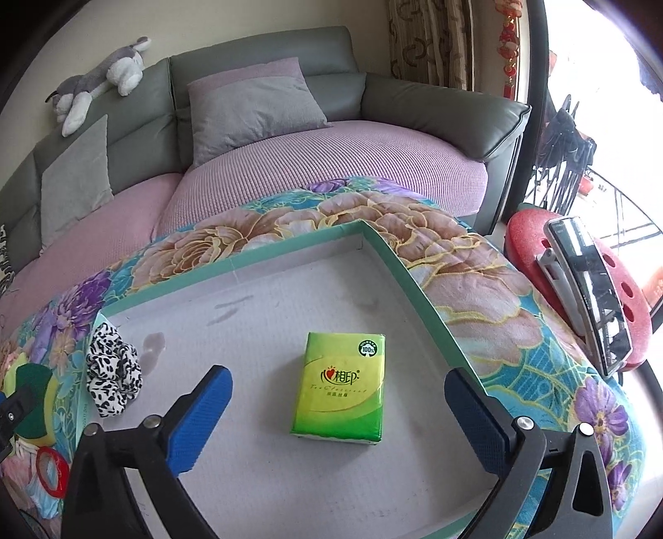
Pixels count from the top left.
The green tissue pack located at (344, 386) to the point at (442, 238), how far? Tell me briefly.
7.2 inches
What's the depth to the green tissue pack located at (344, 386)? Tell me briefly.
Somewhere near 4.9 inches.
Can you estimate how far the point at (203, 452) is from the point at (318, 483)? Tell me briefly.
Approximately 3.1 inches.
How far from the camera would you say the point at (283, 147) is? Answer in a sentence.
I'd estimate 21.6 inches.
